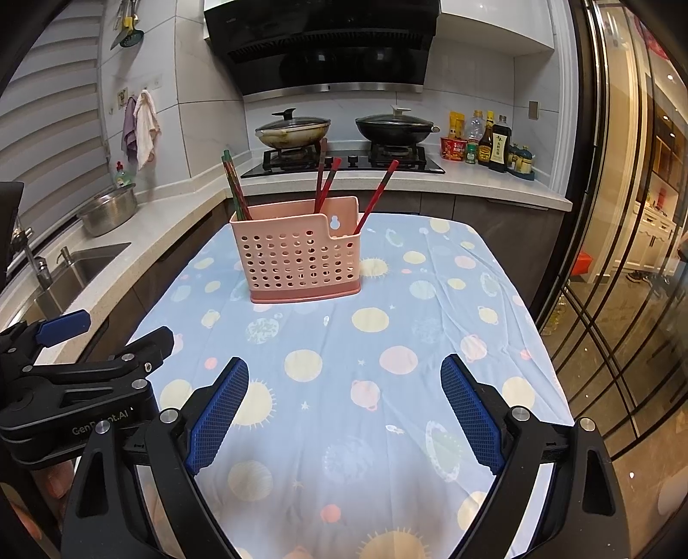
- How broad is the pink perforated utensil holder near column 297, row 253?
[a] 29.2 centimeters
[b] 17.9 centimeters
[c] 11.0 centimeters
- [b]
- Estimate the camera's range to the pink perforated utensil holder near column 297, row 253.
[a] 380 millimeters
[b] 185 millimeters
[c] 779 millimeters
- [a]
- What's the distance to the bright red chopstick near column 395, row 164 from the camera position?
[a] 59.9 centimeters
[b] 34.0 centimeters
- [b]
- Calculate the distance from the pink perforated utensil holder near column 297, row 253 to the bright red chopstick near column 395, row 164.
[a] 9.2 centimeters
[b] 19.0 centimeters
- [b]
